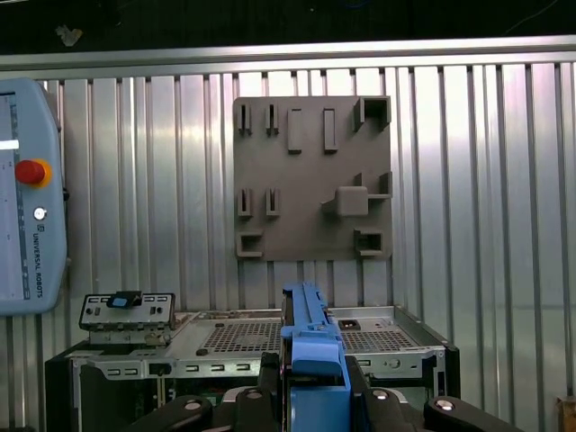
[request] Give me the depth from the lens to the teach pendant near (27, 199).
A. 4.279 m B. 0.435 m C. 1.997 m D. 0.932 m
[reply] B
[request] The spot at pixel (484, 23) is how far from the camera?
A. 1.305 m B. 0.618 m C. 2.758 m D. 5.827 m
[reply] A
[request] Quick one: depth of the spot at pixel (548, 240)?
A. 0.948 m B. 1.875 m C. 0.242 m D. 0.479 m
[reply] D
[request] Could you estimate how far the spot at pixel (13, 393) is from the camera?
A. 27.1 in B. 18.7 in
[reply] B
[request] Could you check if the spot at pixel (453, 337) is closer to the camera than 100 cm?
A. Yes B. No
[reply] A
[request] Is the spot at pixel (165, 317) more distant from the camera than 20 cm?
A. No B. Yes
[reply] B
